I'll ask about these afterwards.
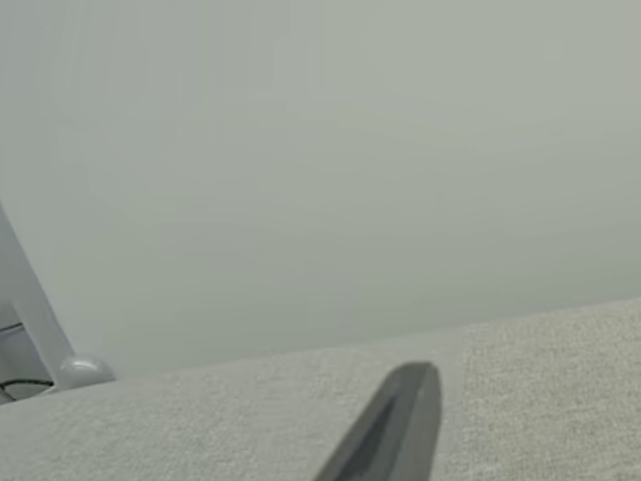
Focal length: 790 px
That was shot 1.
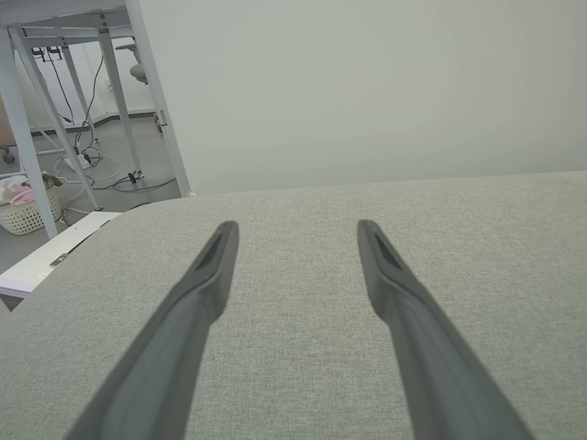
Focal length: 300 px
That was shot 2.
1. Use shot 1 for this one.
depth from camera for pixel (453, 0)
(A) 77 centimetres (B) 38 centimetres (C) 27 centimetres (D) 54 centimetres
(D) 54 centimetres
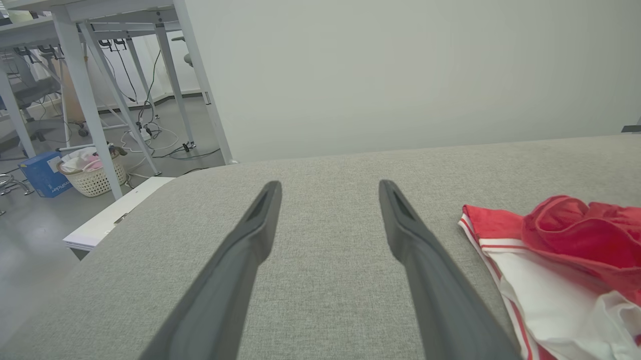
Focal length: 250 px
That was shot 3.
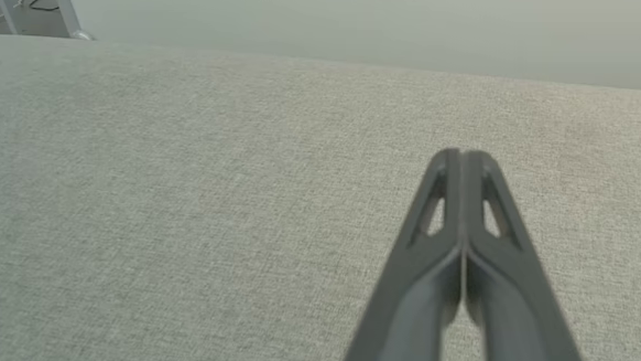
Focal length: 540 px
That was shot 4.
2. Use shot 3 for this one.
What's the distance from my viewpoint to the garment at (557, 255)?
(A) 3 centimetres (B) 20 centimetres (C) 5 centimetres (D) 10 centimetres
(B) 20 centimetres
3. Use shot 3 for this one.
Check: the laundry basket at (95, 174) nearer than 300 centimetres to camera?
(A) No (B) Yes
(B) Yes
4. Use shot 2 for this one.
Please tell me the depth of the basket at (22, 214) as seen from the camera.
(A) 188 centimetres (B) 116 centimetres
(B) 116 centimetres
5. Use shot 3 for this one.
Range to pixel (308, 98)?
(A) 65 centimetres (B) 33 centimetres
(A) 65 centimetres
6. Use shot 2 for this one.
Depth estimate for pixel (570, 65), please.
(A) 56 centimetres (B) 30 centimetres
(A) 56 centimetres
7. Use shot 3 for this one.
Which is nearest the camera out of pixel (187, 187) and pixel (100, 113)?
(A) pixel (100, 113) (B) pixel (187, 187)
(B) pixel (187, 187)
